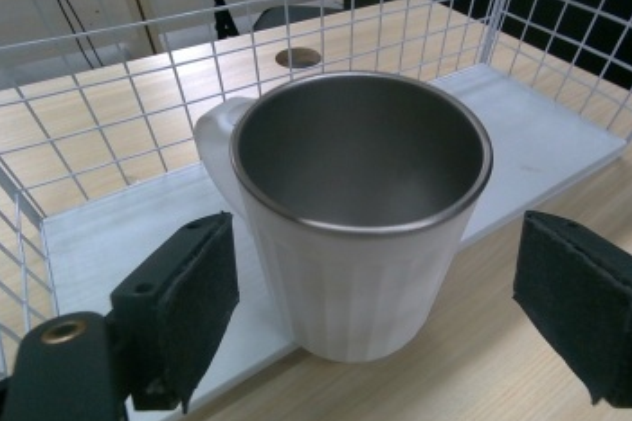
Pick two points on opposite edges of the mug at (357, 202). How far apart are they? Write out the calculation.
Physical size ~ 8.7 cm
Opposite edges: (258, 252), (487, 138)
Size in pixels = sqrt((487 - 258)**2 + (252 - 138)**2) = 256 px
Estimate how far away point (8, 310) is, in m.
0.211
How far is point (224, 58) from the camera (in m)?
0.409
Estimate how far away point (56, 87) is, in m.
0.366
